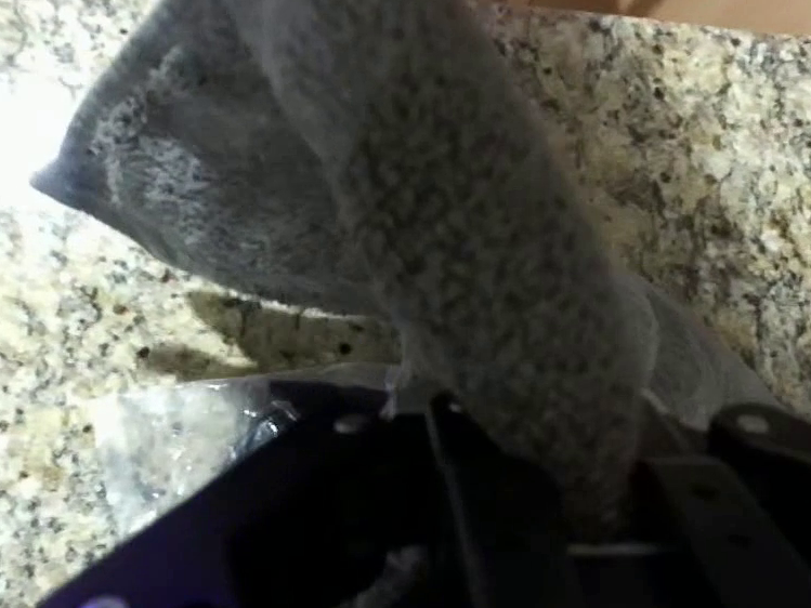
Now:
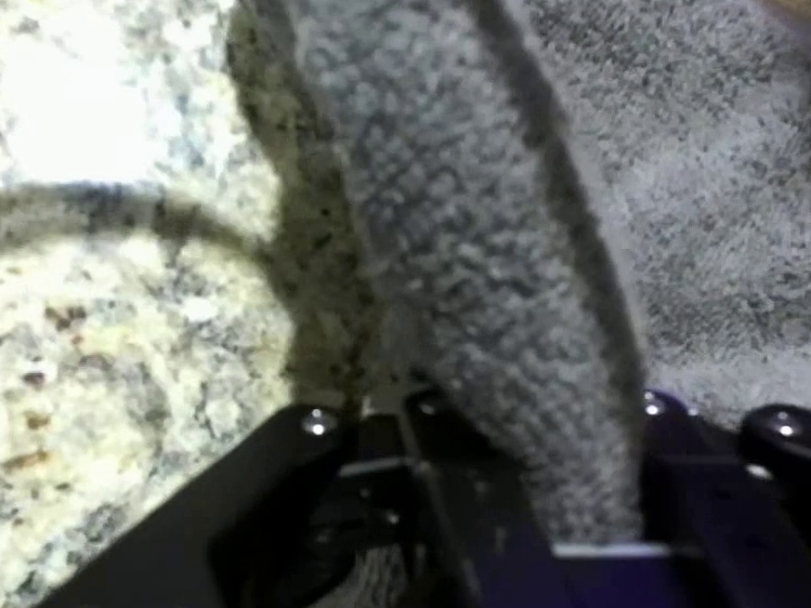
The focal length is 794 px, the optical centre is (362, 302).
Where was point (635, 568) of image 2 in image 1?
on the gripper
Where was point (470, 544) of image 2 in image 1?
on the gripper
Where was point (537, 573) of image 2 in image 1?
on the gripper
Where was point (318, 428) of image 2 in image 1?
on the gripper
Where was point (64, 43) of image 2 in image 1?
out of view
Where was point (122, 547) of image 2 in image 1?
on the gripper
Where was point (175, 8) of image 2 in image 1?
out of view
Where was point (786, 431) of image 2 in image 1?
on the gripper
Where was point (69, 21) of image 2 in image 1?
out of view
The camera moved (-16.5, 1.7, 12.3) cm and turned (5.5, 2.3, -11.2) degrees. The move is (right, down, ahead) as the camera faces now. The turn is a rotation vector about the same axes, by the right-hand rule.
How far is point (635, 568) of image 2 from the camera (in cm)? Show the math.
Same point in image 1: it moves with the camera, so can't triangulate
Estimated depth: about 9.4 cm
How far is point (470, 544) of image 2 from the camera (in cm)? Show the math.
Same point in image 1: it moves with the camera, so can't triangulate
Estimated depth: about 8.9 cm
